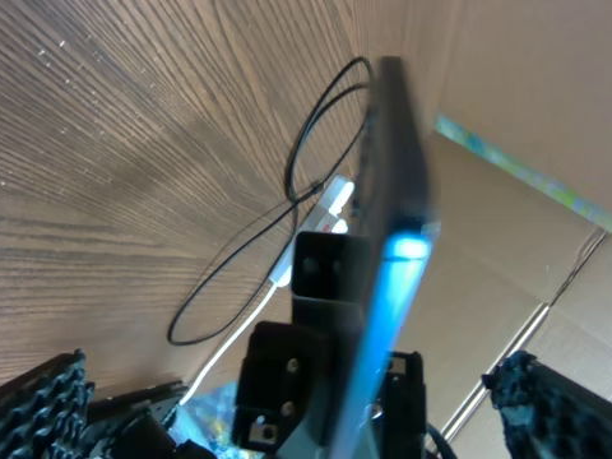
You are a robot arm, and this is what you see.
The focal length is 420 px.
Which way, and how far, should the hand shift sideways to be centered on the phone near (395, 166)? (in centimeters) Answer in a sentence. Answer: The sideways correction needed to align the end effector with the phone near (395, 166) is 2.4 cm right.
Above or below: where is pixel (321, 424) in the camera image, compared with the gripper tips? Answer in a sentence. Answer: Pixel (321, 424) appears below the gripper tips in the camera image.
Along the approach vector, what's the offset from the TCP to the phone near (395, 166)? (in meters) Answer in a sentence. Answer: Looking down the gripper's axis, the fingertips are behind the phone near (395, 166) by 0.009 m.
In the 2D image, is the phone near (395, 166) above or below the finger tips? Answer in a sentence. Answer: The phone near (395, 166) appears above the finger tips in the 2D image.
